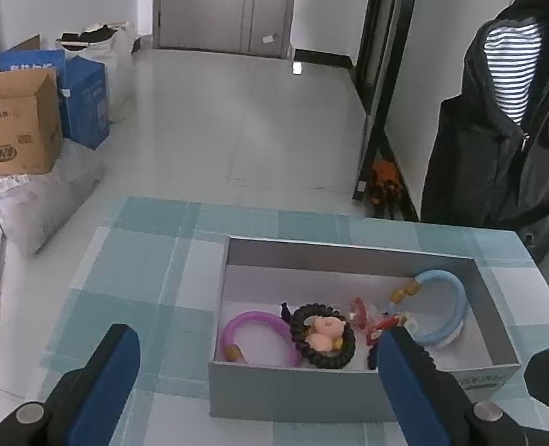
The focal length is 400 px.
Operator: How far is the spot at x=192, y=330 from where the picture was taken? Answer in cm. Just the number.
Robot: 26.5
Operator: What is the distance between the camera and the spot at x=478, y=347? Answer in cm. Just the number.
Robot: 24.0
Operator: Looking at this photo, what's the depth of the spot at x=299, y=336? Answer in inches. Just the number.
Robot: 9.9
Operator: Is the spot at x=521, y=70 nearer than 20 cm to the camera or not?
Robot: no
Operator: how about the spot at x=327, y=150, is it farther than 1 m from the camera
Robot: yes
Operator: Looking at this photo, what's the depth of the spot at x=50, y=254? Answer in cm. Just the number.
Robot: 84.4
